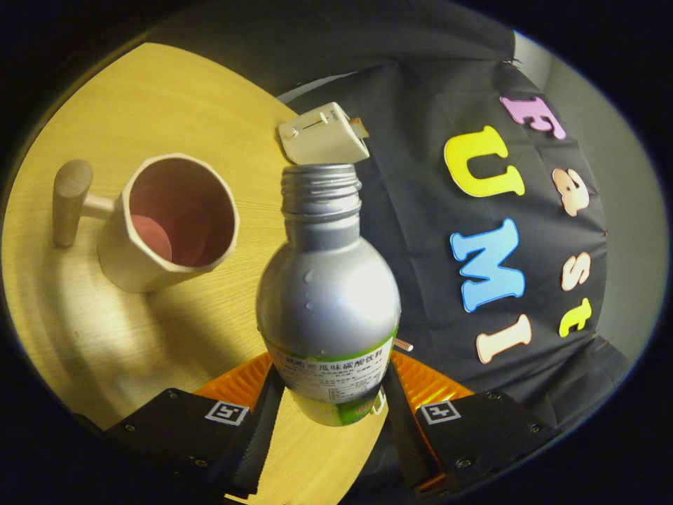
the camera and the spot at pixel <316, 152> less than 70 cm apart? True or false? true
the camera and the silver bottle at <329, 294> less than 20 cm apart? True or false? true
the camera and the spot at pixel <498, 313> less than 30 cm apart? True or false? false
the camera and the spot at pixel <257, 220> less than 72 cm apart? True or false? true
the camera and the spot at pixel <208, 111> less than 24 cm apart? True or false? false
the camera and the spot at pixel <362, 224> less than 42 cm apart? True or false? false
